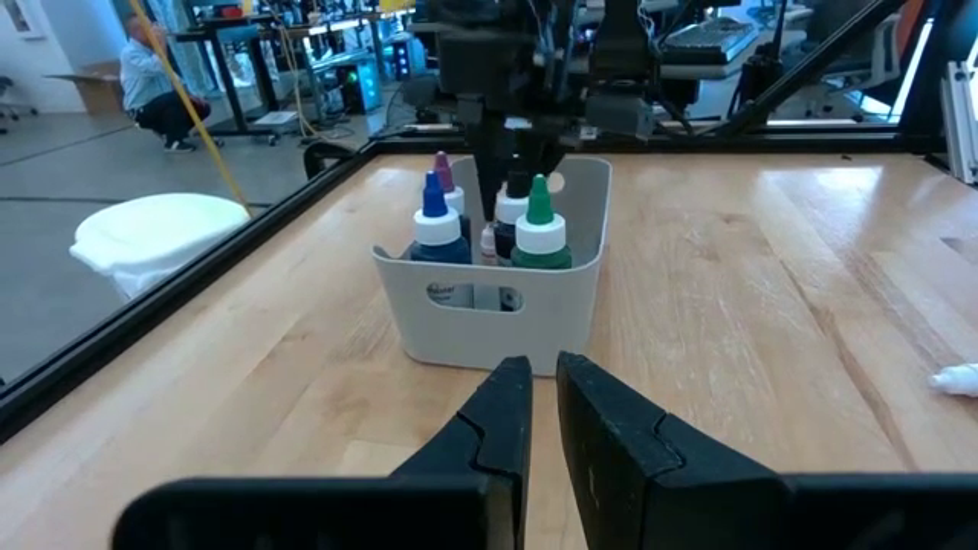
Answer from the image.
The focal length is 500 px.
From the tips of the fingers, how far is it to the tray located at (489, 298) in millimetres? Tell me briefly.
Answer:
It's 186mm.
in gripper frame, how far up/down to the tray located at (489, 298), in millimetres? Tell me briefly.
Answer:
The gripper should go 56mm down.
